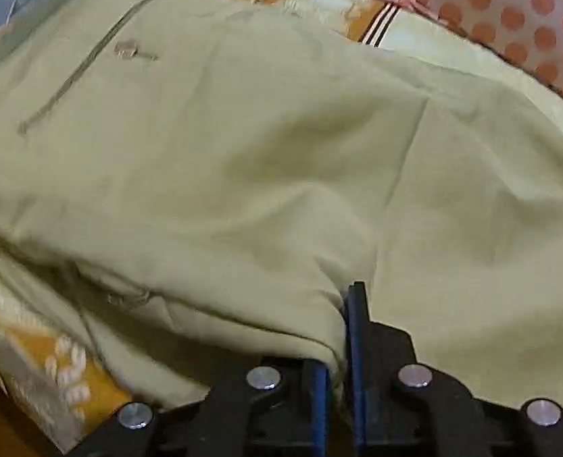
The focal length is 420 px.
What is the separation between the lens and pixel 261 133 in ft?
0.557

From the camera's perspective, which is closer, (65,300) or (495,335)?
(65,300)

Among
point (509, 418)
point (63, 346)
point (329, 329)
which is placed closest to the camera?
point (509, 418)

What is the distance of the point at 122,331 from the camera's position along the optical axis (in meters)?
0.120

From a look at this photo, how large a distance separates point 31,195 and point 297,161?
0.107 meters

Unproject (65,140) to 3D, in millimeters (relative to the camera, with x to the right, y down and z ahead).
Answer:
(-90, -34, 152)

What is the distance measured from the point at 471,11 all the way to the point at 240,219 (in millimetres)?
402

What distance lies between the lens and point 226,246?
0.446 feet

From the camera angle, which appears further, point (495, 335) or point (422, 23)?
point (422, 23)

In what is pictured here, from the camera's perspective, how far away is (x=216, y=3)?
0.726 feet

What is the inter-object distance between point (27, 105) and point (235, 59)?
0.106m

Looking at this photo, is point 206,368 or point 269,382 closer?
point 269,382

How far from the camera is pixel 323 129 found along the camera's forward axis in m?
0.182

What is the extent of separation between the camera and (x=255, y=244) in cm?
14.0

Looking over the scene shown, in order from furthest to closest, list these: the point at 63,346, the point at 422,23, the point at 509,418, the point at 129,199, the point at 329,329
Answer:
the point at 422,23
the point at 129,199
the point at 63,346
the point at 329,329
the point at 509,418

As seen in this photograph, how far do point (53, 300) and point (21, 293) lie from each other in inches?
0.62

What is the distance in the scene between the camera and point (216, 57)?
19.5 centimetres

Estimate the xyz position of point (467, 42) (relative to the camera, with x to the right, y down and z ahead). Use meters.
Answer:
(0.202, -0.206, 0.394)

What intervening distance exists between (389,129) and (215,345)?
0.141m

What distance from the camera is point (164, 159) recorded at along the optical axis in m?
0.159

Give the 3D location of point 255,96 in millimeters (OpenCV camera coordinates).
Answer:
(-13, -60, 183)

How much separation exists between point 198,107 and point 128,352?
10.9 centimetres

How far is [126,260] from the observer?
11.3 centimetres
